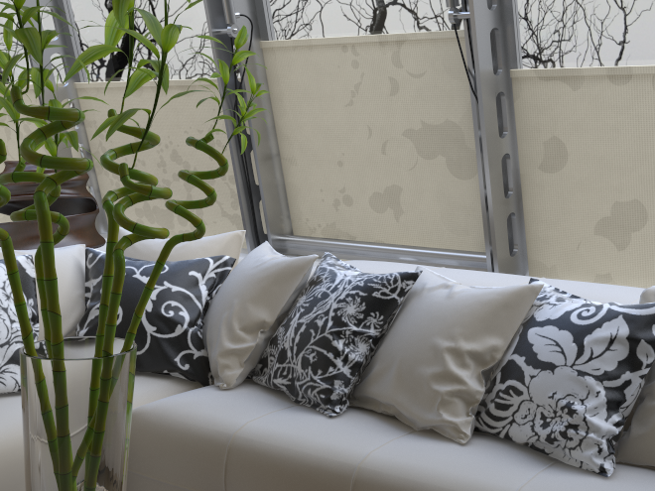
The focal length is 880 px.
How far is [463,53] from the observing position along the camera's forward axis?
408 cm

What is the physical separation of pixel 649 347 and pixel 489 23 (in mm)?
1935

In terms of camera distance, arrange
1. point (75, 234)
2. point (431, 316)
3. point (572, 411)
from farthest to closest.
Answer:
point (75, 234) → point (431, 316) → point (572, 411)

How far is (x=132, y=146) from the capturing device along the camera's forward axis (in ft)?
5.86

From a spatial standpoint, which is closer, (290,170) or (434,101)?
(434,101)

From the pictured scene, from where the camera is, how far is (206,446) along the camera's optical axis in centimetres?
277

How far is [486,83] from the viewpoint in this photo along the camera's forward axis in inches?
152

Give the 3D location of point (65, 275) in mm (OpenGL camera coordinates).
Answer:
(-996, -110, -3460)

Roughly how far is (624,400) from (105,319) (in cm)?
144

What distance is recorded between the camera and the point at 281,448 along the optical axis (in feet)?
8.62

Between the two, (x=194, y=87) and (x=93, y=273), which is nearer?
(x=93, y=273)

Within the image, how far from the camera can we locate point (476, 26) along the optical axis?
3.75 meters

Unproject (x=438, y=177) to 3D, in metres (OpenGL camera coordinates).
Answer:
(0.56, 0.35, -4.42)

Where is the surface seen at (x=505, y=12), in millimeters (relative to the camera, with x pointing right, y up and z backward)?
(815, 1069, -3937)

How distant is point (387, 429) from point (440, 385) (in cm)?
22

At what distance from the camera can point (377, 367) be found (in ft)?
9.37

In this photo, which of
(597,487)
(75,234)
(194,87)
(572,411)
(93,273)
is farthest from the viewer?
(194,87)

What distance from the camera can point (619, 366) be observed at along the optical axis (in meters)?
2.42

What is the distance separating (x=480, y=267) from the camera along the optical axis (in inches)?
172

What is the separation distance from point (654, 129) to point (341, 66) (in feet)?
5.36

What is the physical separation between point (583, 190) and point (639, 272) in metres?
0.45

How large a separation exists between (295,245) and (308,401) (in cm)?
214

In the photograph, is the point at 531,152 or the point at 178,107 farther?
the point at 178,107
